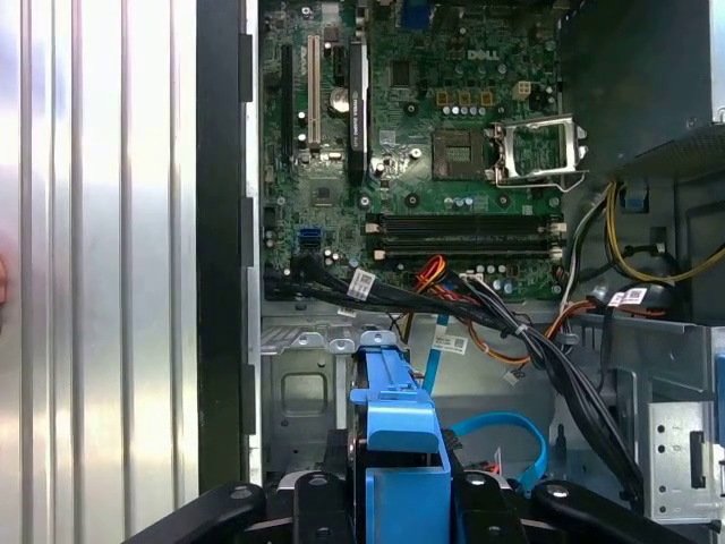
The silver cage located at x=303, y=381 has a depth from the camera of 36.6 cm.
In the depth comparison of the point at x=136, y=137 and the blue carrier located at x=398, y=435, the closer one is the blue carrier located at x=398, y=435.
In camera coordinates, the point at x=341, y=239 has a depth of 35.8 cm.
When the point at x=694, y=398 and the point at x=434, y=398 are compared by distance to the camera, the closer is the point at x=694, y=398.
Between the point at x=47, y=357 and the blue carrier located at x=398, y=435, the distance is 36.4 cm.
